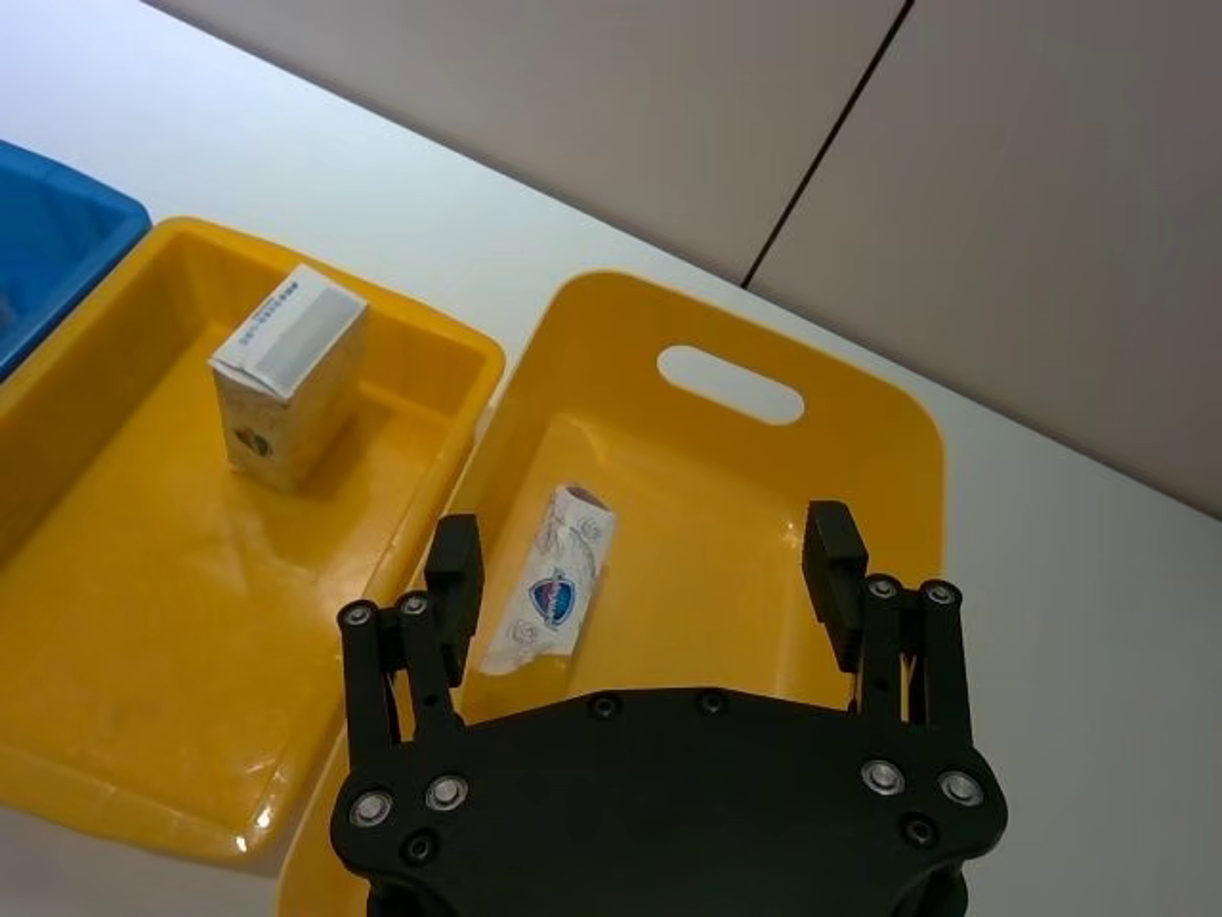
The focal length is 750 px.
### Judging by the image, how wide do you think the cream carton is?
My estimate is 5.1 centimetres.

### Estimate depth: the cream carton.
The cream carton sits about 29.3 centimetres away.

